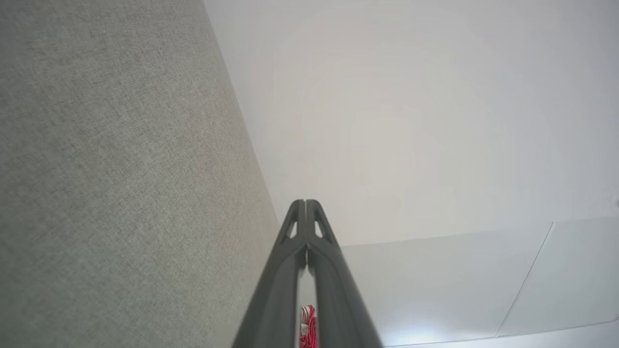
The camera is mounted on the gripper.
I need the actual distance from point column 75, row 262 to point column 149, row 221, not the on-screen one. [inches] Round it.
2 inches
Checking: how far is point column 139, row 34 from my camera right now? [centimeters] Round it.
19 centimeters
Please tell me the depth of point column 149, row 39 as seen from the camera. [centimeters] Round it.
21 centimeters
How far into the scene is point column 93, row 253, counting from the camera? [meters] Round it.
0.14 meters
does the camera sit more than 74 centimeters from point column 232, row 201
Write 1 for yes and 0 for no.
0
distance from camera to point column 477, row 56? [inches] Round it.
17 inches
